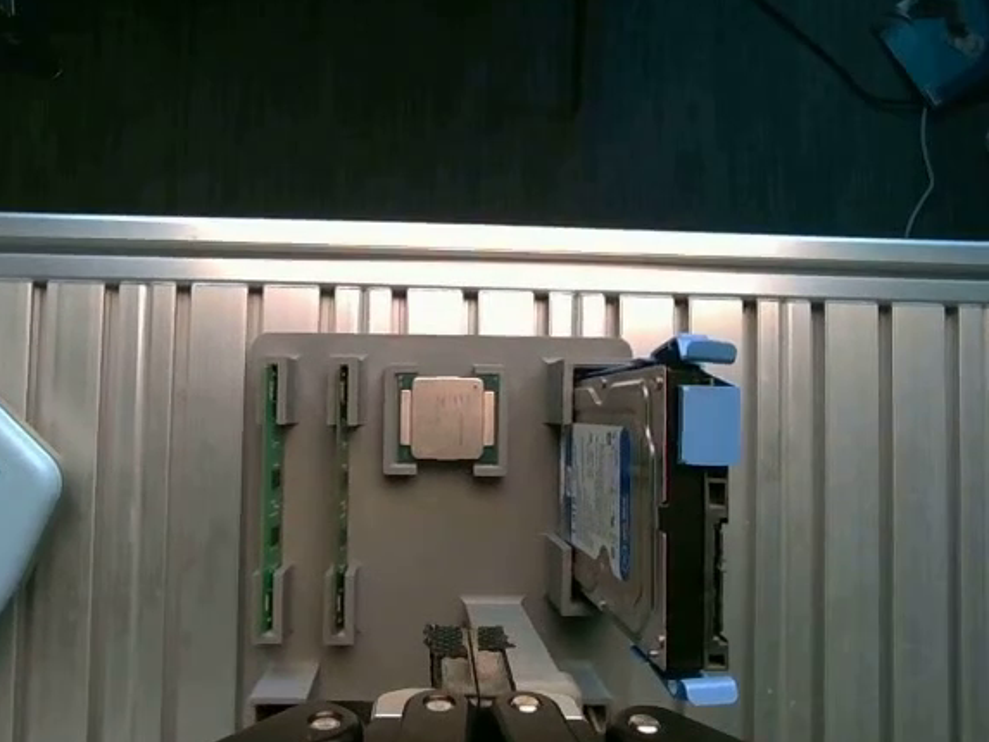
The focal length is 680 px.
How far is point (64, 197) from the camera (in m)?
1.196
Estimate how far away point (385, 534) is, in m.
0.366
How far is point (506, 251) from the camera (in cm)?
38.4
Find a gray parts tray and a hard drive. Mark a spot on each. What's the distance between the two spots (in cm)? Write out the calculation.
Gray parts tray: pixel (442, 532), depth ≈ 36.7 cm
Hard drive: pixel (653, 437), depth ≈ 23.3 cm
Difference in the image plane ≈ 9.4 cm
Depth difference = 36.7 − 23.3 = 13.4 cm
Straight-line distance = √(difference in the image plane² + depth difference²) = √(9.4² + 13.4²) = 16.4 cm
